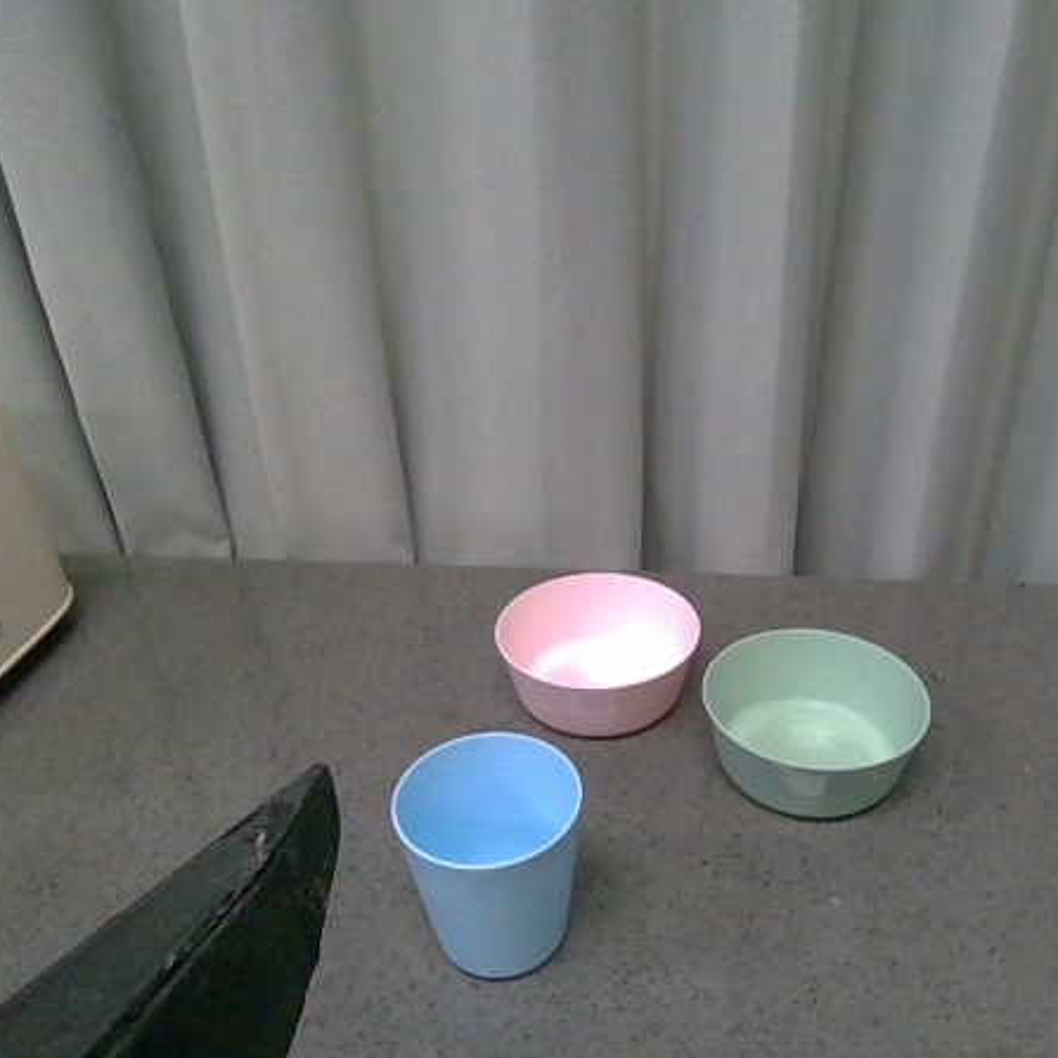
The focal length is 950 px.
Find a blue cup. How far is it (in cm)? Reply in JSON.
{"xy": [488, 803], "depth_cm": 42.6}
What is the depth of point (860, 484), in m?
0.702
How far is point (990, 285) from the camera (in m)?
0.610
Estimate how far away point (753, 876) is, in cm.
45.2
